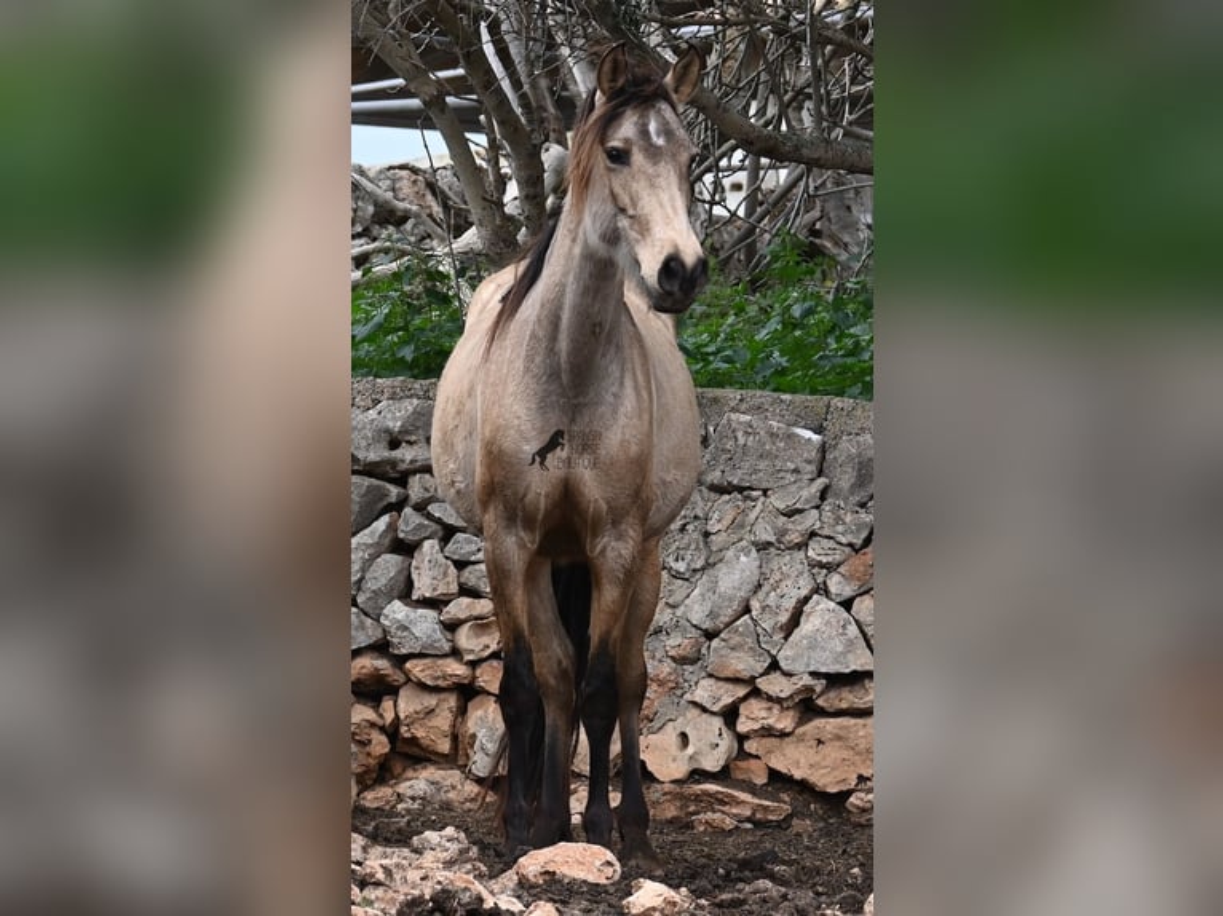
For my lab report, what is the width of the horse at <610, 460>? (Unit: m) No need to be exact.
Answer: 0.6 meters
Guess how far the horse at <610, 460> is from the lens. (Unit: m) No need to be exact.
Answer: 4.9 meters
